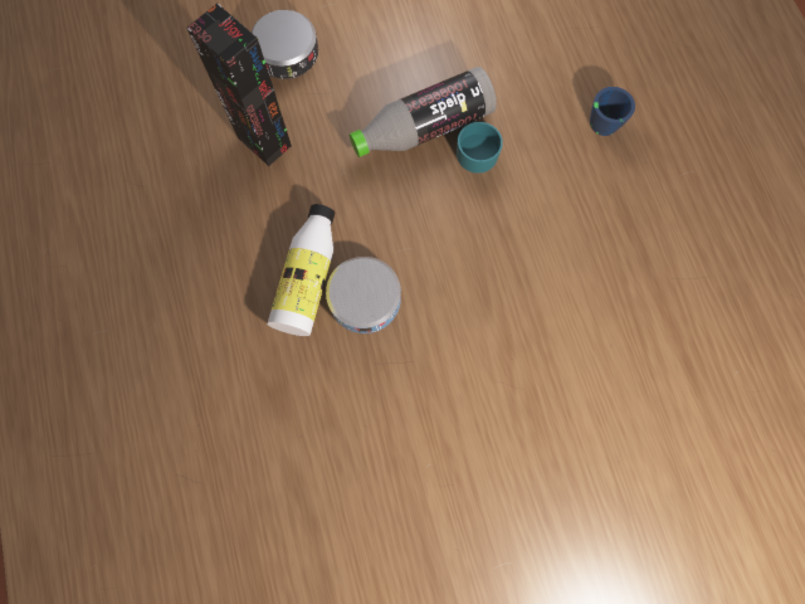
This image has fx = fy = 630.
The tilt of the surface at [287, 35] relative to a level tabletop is 0 deg.
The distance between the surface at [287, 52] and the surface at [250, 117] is 0.16 meters.
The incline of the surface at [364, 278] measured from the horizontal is 0 deg.
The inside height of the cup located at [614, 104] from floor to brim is 0.04 meters.
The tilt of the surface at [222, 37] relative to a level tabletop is 0 deg.
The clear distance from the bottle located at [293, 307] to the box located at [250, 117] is 0.09 meters.
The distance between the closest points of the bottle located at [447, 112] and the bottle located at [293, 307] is 0.08 meters.
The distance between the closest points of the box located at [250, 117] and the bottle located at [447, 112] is 0.07 meters.
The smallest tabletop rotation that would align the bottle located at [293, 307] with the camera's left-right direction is 77 deg.
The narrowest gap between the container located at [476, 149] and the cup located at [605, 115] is 0.12 meters.
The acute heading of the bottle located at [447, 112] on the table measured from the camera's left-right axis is 26 deg.
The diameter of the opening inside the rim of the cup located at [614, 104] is 0.04 meters.
